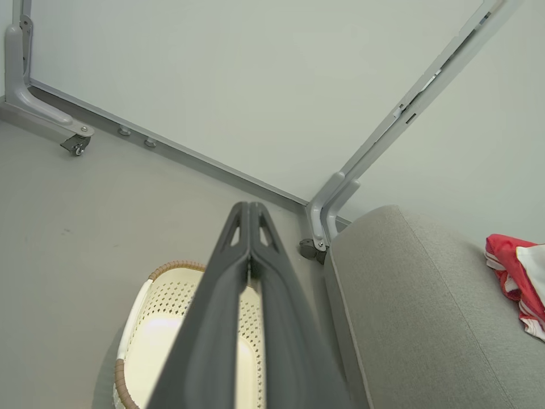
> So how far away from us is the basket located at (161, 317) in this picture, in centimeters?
52.1
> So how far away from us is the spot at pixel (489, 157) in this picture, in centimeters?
94.0
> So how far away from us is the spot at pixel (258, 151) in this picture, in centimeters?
86.7
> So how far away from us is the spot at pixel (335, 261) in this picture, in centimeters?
76.8
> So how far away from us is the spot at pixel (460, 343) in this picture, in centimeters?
46.7
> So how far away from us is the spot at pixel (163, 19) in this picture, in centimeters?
61.3
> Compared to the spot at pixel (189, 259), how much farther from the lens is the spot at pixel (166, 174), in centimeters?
15.7
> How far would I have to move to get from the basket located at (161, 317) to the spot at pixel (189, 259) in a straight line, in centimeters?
16.6
